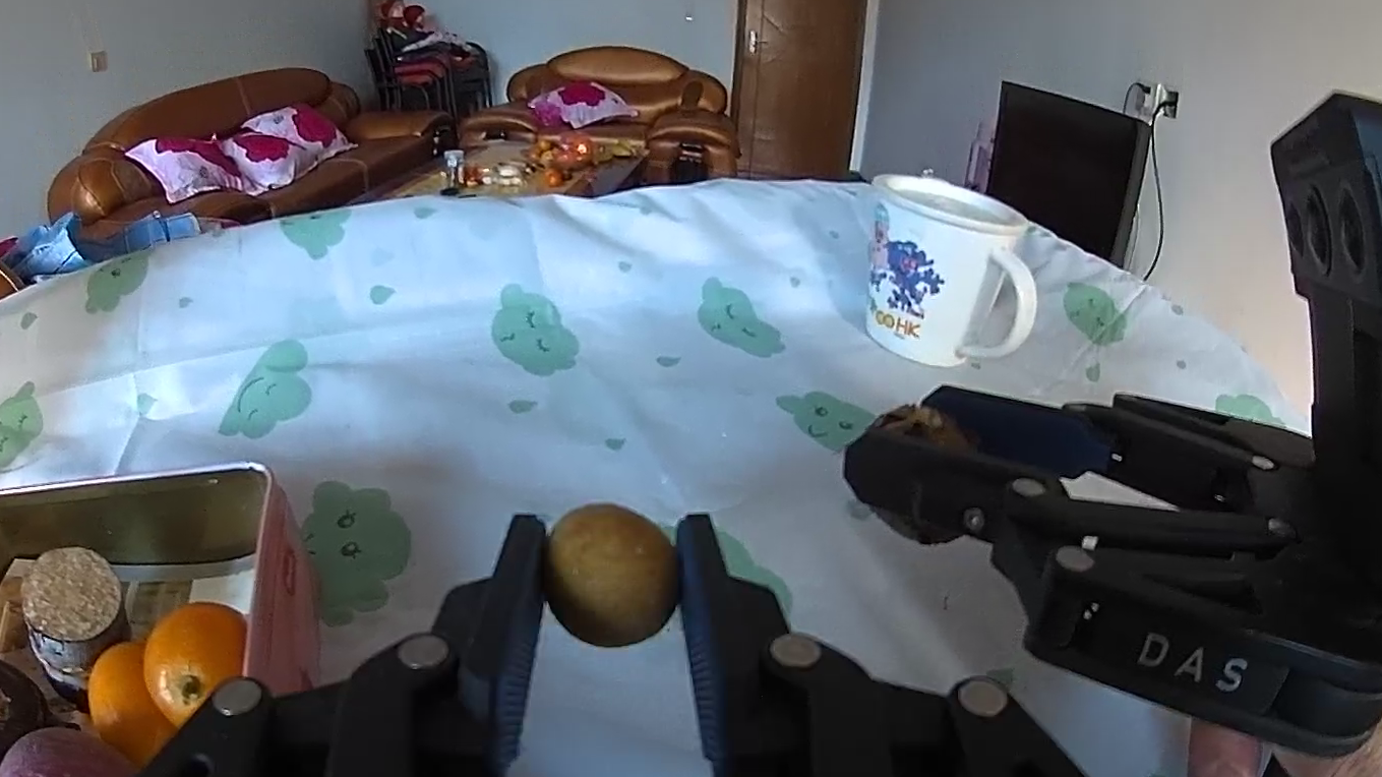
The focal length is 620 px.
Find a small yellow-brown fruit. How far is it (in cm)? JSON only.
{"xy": [608, 564], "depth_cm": 10.5}
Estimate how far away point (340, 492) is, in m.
0.226
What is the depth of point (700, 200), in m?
0.404
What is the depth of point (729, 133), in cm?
319.4
